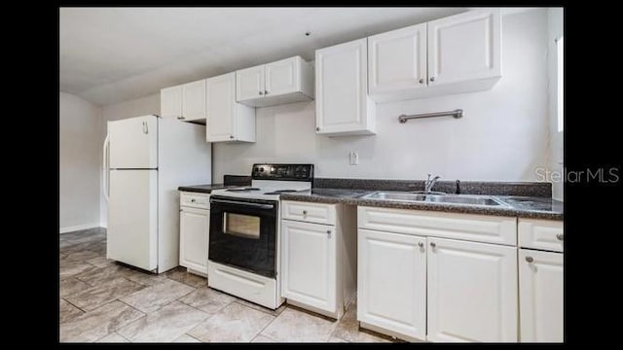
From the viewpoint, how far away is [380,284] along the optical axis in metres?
1.55

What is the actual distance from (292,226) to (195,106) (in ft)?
6.19

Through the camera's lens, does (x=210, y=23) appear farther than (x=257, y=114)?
No

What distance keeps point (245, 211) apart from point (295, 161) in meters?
0.87

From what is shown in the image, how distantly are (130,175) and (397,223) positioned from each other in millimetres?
2609

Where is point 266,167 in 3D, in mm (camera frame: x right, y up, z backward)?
(-472, 76, -2662)

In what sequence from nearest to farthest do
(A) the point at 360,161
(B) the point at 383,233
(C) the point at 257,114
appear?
(B) the point at 383,233 < (A) the point at 360,161 < (C) the point at 257,114

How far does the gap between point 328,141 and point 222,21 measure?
1.31 meters

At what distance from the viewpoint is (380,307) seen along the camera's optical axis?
155 centimetres

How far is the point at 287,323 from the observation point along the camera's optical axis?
5.65 feet

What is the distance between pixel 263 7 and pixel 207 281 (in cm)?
229

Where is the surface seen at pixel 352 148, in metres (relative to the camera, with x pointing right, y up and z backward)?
(0.38, 0.25, -2.36)

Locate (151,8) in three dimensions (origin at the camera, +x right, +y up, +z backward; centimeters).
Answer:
(-114, 119, -182)

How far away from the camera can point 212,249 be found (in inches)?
85.0

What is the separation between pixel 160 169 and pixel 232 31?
147cm

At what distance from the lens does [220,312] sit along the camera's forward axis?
1.85m

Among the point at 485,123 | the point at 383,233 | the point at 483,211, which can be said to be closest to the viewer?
the point at 483,211

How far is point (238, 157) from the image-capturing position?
3.05m

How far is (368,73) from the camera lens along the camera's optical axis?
6.36 feet

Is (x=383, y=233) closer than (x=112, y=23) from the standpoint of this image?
Yes

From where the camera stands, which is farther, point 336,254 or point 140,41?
point 140,41

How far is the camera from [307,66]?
237cm

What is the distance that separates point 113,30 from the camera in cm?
216
